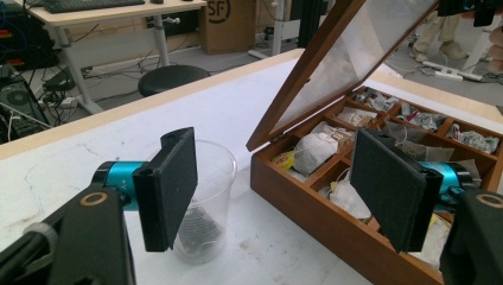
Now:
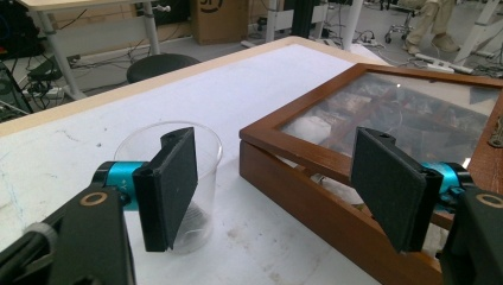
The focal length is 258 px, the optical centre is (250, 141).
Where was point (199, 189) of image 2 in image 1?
[213, 202]
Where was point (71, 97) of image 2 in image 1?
[84, 107]
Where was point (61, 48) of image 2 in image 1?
[75, 59]
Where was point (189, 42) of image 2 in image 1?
[197, 51]
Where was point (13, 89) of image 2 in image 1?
[30, 100]
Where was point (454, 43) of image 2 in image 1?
[463, 50]
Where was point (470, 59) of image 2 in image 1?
[479, 67]
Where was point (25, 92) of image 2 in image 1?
[40, 102]
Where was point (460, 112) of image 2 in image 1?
[465, 126]
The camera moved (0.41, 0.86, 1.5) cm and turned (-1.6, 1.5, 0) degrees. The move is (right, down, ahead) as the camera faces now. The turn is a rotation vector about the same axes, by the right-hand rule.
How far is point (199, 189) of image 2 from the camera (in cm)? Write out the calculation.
Same point in image 1: (213, 202)
Lens distortion: small
With the camera's turn undone = (213, 202) rotated by (1.6, -1.5, 0) degrees = (206, 195)
Disparity in x = 206 - 199 = 7 px, too small to triangulate
Estimated depth ≈ 16.8 cm
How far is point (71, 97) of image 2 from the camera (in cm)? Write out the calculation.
Same point in image 1: (84, 107)
Lens distortion: small
With the camera's turn undone = (84, 107) rotated by (1.6, -1.5, 0) degrees = (74, 99)
Disparity in x = 74 - 71 = 3 px, too small to triangulate
Estimated depth ≈ 155.6 cm
